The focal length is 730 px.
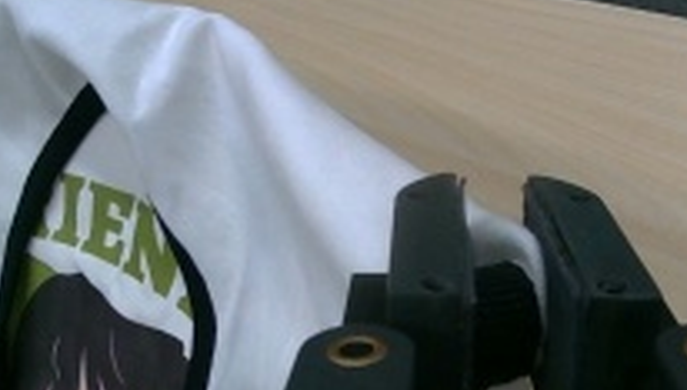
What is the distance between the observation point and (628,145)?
29.9 cm

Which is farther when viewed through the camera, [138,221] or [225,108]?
[138,221]

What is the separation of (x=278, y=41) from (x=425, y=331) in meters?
0.382

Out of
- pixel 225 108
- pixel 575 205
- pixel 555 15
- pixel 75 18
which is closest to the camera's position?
pixel 575 205

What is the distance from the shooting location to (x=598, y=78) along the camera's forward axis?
1.080ft

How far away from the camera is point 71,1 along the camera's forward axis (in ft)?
0.712

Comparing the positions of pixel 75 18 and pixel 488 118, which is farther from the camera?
pixel 488 118

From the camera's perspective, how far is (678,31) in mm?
331

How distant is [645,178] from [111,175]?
0.660 feet

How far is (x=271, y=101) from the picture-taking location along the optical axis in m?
0.169

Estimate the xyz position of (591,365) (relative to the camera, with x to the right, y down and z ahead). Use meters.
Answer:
(0.026, 0.018, 0.075)

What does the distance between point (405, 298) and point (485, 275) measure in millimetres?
23

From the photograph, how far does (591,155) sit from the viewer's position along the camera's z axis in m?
0.302

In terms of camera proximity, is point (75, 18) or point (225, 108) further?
point (75, 18)

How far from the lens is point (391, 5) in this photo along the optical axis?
0.425 metres

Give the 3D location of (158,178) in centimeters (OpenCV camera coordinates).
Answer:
(-4.9, -0.5, 20.0)

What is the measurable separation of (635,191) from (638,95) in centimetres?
5.7

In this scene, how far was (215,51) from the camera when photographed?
0.618 feet

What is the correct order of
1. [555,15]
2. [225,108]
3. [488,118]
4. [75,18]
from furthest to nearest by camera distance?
[555,15]
[488,118]
[75,18]
[225,108]

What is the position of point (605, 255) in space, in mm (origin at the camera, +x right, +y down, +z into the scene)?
(30, 7, 81)

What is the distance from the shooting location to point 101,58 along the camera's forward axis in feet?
0.658

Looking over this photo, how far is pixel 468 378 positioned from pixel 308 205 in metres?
0.076

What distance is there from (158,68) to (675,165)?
8.09 inches
